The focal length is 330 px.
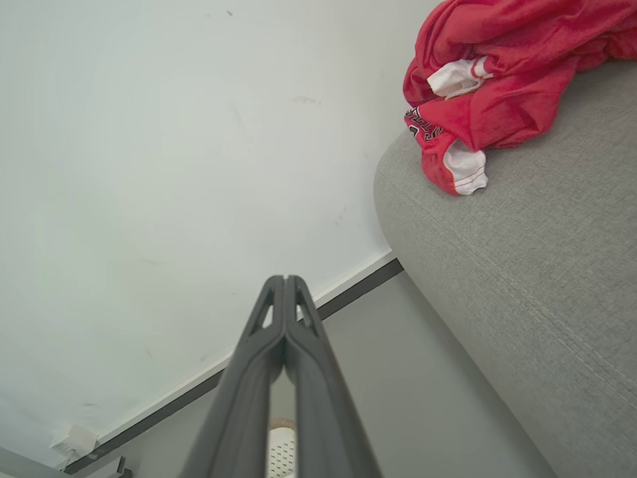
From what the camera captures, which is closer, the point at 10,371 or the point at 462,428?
the point at 462,428

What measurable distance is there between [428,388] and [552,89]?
46.0cm

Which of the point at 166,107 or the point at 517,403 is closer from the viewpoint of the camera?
the point at 517,403

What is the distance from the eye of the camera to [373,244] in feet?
2.403

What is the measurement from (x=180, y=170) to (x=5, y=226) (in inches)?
13.87

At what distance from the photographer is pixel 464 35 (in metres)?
0.294

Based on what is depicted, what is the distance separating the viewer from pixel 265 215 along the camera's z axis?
0.647m

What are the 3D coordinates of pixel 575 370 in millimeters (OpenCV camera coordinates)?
(152, 77, 194)

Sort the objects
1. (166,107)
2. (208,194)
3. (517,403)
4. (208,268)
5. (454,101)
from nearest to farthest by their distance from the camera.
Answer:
(517,403)
(454,101)
(166,107)
(208,194)
(208,268)

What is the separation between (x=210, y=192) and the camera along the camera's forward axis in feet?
1.974

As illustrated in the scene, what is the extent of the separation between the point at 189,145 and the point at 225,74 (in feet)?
0.425

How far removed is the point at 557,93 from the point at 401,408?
0.488 metres

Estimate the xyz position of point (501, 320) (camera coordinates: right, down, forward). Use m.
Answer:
(0.137, 0.062, 0.250)

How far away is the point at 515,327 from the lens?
0.238m

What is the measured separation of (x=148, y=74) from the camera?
19.62 inches

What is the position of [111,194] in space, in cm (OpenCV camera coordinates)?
(-37.7, -8.3, 56.4)

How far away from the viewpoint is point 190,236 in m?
0.634

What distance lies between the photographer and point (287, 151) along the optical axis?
1.964 feet

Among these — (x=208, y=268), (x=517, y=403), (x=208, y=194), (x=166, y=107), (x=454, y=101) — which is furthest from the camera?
(x=208, y=268)

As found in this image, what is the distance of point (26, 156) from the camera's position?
50.7cm

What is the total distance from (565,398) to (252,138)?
53.6cm

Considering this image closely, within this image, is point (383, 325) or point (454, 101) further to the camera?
point (383, 325)

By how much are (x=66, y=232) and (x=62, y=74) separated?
27.6cm
